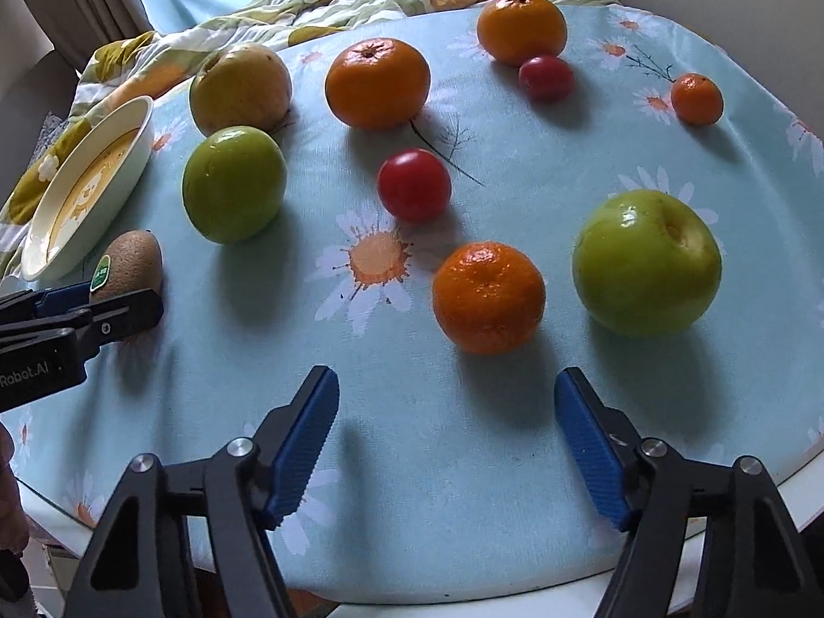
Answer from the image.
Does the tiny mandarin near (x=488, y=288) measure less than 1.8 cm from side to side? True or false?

False.

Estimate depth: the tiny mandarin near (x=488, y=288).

10.7 cm.

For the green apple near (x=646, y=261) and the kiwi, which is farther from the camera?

The kiwi.

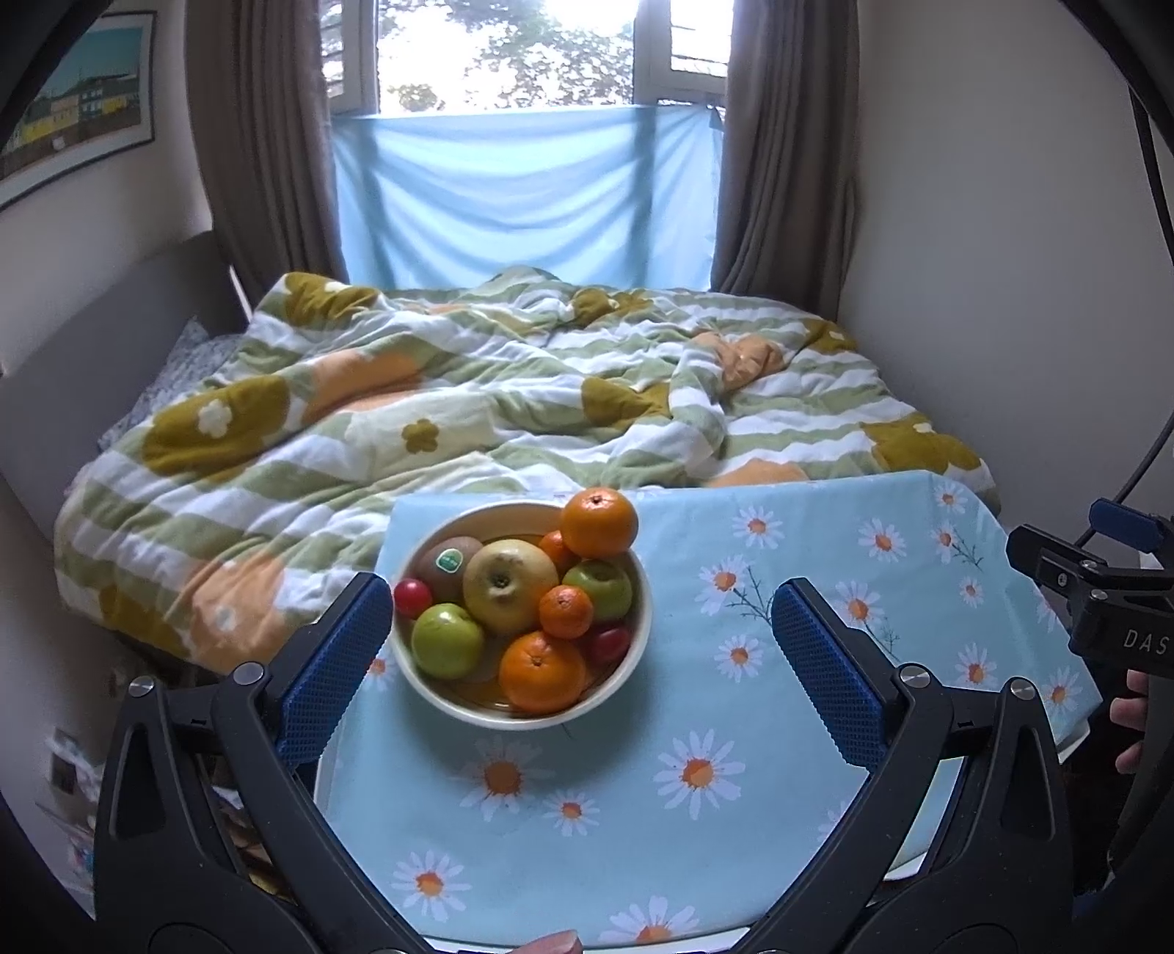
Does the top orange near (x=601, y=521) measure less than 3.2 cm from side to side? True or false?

False.

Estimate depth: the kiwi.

32.7 cm.

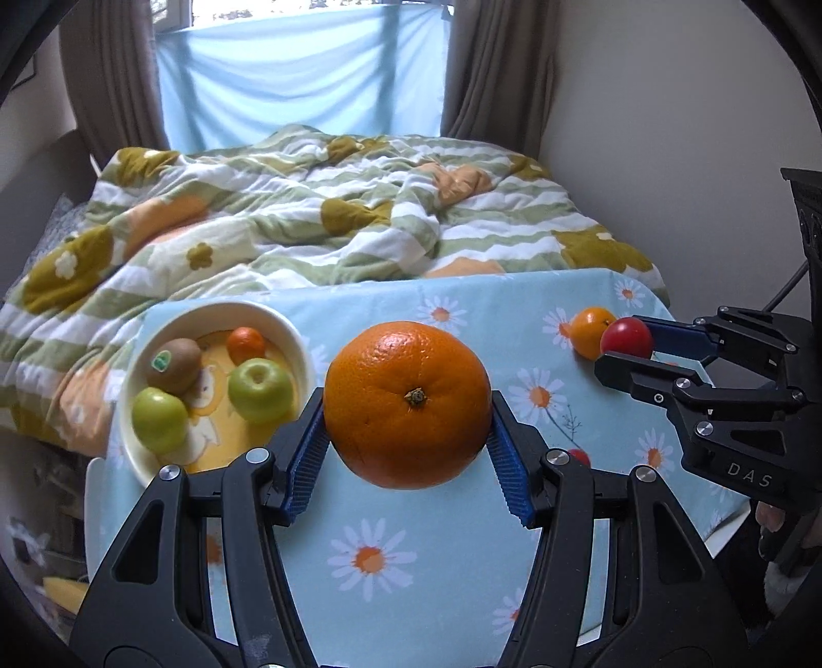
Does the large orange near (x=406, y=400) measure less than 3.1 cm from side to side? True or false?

False.

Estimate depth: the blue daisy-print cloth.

16.9 cm.

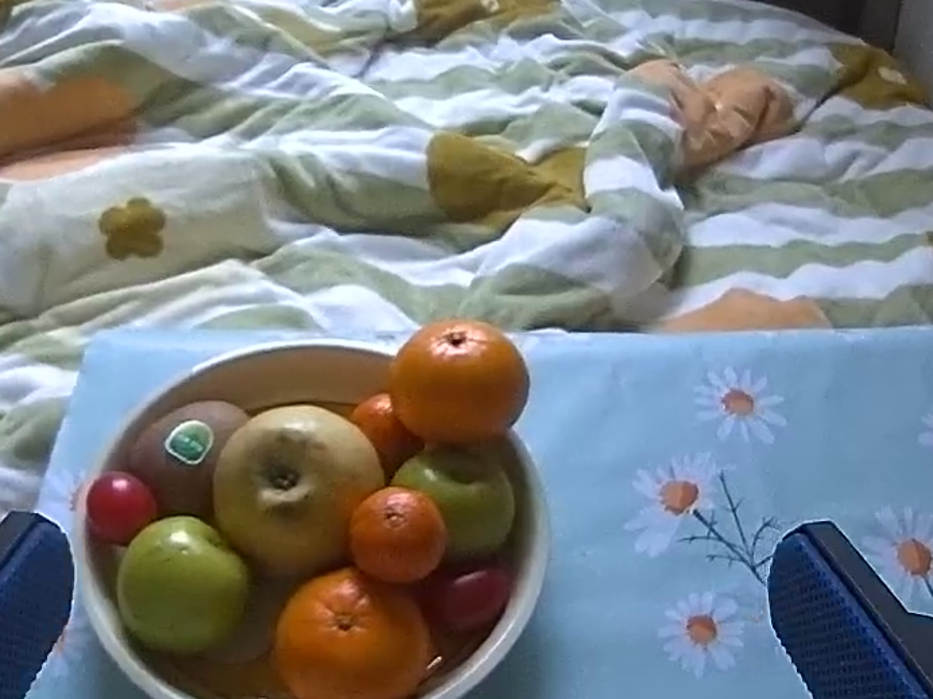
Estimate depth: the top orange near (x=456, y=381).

33.0 cm.

